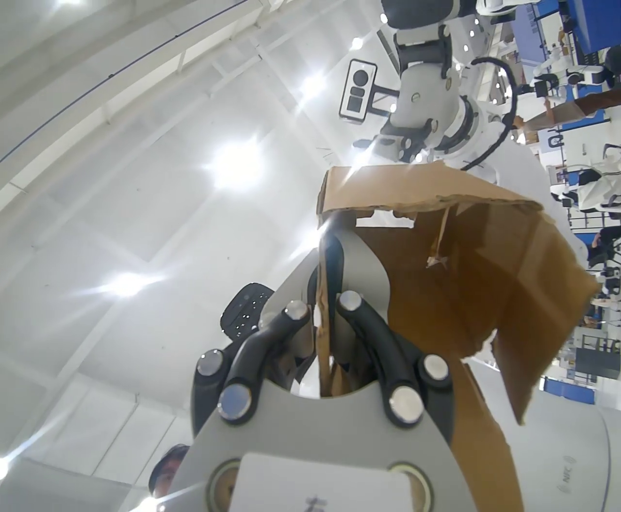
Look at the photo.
**please estimate depth for the spot at pixel x=179, y=161
Report lengths in m.**
Depth: 3.49 metres.

**Q: distance between the spot at pixel x=182, y=94 and the spot at pixel x=190, y=276? Report lengths in m.**
It comes to 2.86 metres.

**The spot at pixel x=182, y=94 is how far from the camera? Report lengths in m.**
About 3.44 metres from the camera.

**Give me the depth of the spot at pixel x=234, y=303. Report lengths in m.**
Its depth is about 0.59 metres.

**Need depth of the spot at pixel x=234, y=108 from the camera. Report lengths in m.**
Somewhere near 3.82 metres.

